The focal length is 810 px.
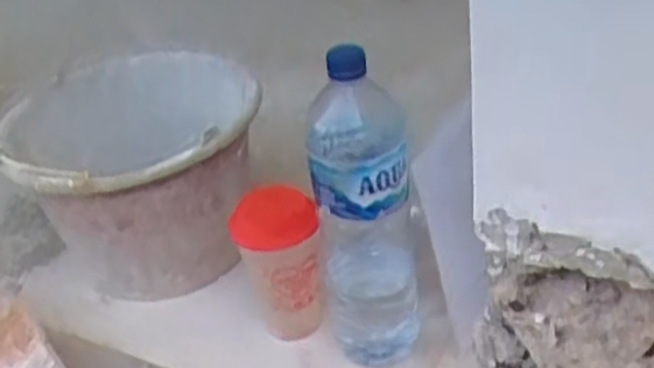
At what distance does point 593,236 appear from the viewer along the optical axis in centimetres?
48.0

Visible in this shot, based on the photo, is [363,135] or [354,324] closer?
[363,135]

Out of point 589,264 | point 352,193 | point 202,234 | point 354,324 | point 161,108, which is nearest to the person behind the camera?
point 589,264

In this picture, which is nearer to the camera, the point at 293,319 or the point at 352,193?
the point at 352,193

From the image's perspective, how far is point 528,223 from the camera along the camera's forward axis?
495 mm

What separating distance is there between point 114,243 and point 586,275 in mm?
468

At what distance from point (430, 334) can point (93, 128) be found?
0.479 m

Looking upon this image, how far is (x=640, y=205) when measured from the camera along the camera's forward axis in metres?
0.425

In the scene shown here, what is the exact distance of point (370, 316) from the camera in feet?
2.419

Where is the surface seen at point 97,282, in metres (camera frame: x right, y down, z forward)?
(-0.247, 0.106, 0.881)

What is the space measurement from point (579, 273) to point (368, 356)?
297 mm

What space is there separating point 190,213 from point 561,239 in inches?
15.97

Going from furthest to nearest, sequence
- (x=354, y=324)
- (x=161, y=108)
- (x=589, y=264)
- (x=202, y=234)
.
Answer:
(x=161, y=108), (x=202, y=234), (x=354, y=324), (x=589, y=264)

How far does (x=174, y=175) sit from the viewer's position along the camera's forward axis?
747 millimetres

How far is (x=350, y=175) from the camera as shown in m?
0.616

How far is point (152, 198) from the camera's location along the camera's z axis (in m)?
0.754

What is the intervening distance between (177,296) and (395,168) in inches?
12.97

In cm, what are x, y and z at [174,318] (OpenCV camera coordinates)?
(-16.0, 14.1, 85.3)

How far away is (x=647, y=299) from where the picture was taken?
50.2 cm

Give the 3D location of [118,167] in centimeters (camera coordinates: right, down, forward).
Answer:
(-25.4, -2.1, 99.8)

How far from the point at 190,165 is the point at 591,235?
0.391m

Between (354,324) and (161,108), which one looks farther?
(161,108)

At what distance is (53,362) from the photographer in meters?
0.721
